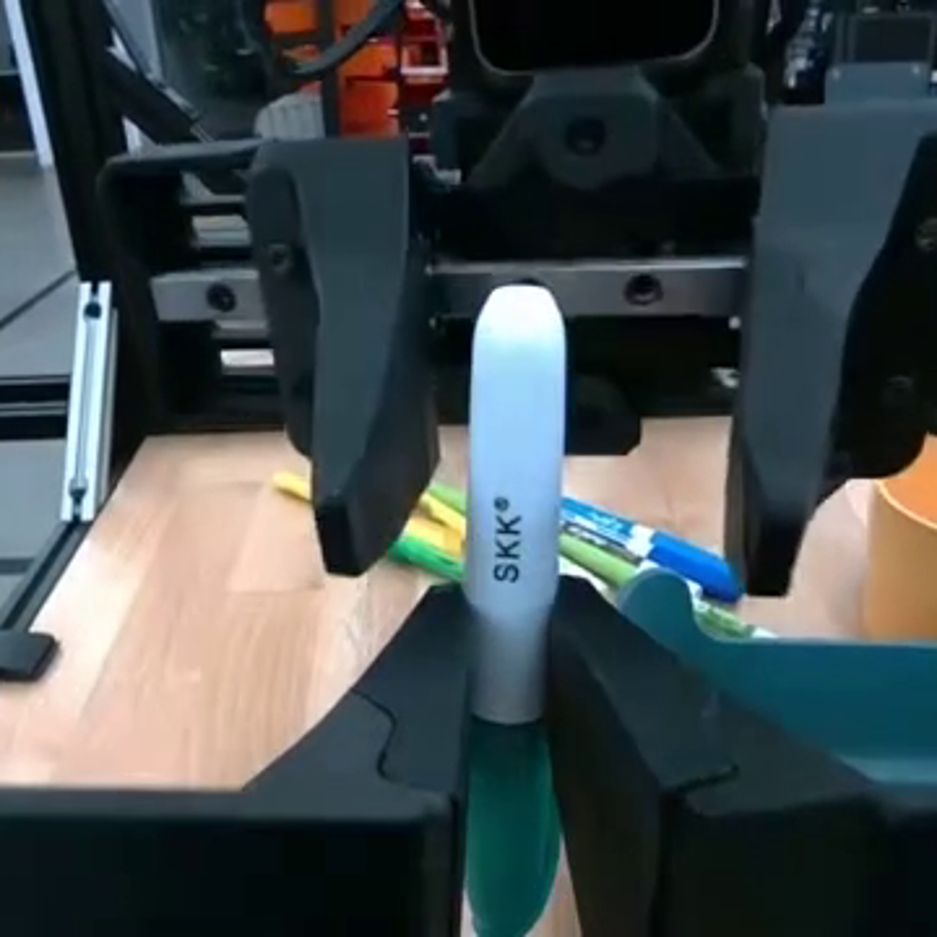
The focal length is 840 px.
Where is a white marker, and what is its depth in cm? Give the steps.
Location: (516, 428)
Endpoints: (503, 722), (522, 288)
Span in pixels = sqrt((522 - 503)^2 + (722 - 288)^2) = 434 px
Real span: about 4.9 cm
Distance = focal length * real span / span in pixels = 840 * 4.9 / 434 = 9.5 cm
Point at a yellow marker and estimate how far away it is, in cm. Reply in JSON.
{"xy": [441, 537], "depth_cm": 43.2}
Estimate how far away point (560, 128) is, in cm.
14.7
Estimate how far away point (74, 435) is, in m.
0.49
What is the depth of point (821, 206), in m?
0.11
